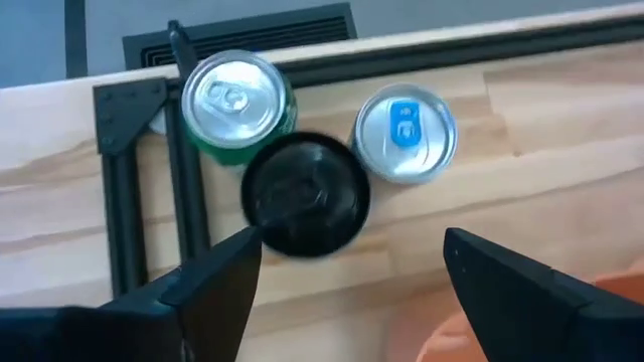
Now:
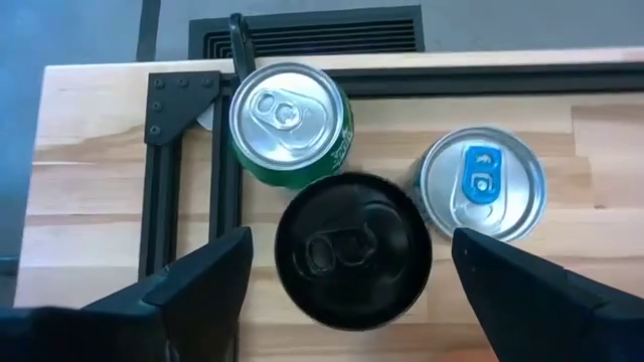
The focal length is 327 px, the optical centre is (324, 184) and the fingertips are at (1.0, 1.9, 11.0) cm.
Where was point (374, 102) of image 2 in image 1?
[314, 88]
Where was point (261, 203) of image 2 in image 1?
[222, 195]
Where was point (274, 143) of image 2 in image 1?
[227, 125]
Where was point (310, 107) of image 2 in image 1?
[254, 90]
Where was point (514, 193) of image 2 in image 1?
[433, 135]
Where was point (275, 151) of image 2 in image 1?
[229, 132]
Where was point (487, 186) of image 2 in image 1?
[411, 132]
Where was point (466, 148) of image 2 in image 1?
[390, 104]
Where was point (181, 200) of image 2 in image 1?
[144, 205]
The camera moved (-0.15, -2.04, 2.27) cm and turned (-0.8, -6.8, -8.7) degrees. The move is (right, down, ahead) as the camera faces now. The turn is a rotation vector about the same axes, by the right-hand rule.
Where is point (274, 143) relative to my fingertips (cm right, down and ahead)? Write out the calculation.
Same point in image 1: (227, 125)
Lens distortion: small
With the camera's turn undone = (227, 125) rotated by (0.8, 6.8, 8.7) degrees = (278, 111)
Disparity in y = 111 - 143 = -32 px
Pixels from centre = 111 - 184 = -73 px
Depth = (focal length · move down - pixels from centre · move ahead) / disparity = (327 · (-2.04) - (-73) · 2.27) / (-32) = (-667.08 - (-165.71)) / (-32) = -501.37 / (-32) = 15.7 cm
Right of the camera = (x - centre x) · depth / focal length = (274 - 324) · 15.7 / 327 = -2.4 cm
Down from the camera = (y - centre y) · depth / focal length = (143 - 184) · 15.7 / 327 = -2.0 cm
From the fingertips = (right, down, depth) - fingertips = (-2.4, -2.0, 15.7) - (1.0, 1.9, 11.0) = (-3.4, -3.9, 4.7) cm
Would the fingertips close on that exact spot? no
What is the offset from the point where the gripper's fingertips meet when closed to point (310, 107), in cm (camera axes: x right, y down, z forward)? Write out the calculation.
Same point in image 1: (254, 90)
Lens distortion: small
With the camera's turn undone = (254, 90) rotated by (0.8, 6.8, 8.7) degrees = (308, 80)
Disparity in y = 80 - 107 = -27 px
Pixels from centre = 80 - 184 = -104 px
Depth = (focal length · move down - pixels from centre · move ahead) / disparity = (327 · (-2.04) - (-104) · 2.27) / (-27) = (-667.08 - (-236.08)) / (-27) = -431 / (-27) = 16.0 cm
Right of the camera = (x - centre x) · depth / focal length = (310 - 324) · 16.0 / 327 = -0.7 cm
Down from the camera = (y - centre y) · depth / focal length = (107 - 184) · 16.0 / 327 = -3.8 cm
From the fingertips = (right, down, depth) - fingertips = (-0.7, -3.8, 16.0) - (1.0, 1.9, 11.0) = (-1.7, -5.7, 5.0) cm
Would the fingertips close on that exact spot? no
